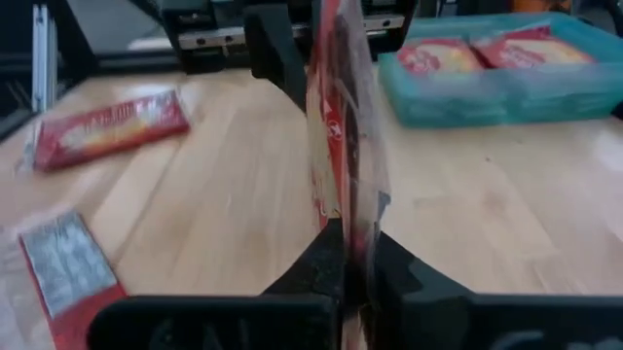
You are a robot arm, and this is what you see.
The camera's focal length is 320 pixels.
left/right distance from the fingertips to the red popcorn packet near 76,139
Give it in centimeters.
That's 27.8 centimeters left.
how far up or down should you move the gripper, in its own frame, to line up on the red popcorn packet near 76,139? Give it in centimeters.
Move 2.8 centimeters down.
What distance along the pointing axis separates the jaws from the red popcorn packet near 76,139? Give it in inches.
9.7 inches.
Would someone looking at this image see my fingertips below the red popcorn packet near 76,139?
Yep.
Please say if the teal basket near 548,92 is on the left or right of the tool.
From what I can see, right.
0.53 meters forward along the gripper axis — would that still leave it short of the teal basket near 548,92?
nope
